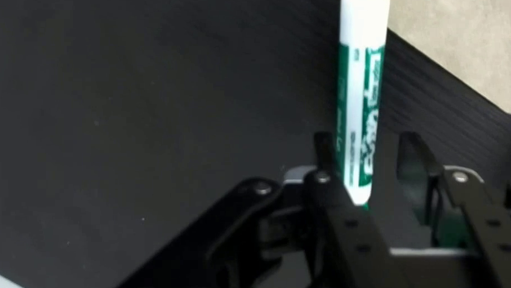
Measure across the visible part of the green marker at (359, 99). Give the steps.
Real size ≈ 1.7 cm
Opposite edges: (337, 97), (380, 101)
Apparent size = √((380 - 337)² + (101 - 97)²) = 43 px
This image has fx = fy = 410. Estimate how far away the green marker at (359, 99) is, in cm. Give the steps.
Distance from the camera = focal length · real size / apparent size = 410 · 1.7 / 43 = 16.2 cm
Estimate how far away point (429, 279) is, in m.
0.09
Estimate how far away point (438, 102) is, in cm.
17.7
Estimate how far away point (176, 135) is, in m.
0.20
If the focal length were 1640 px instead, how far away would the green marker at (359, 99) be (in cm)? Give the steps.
Distance from the camera = focal length · real size / apparent size = 1640 · 1.7 / 43 = 64.8 cm
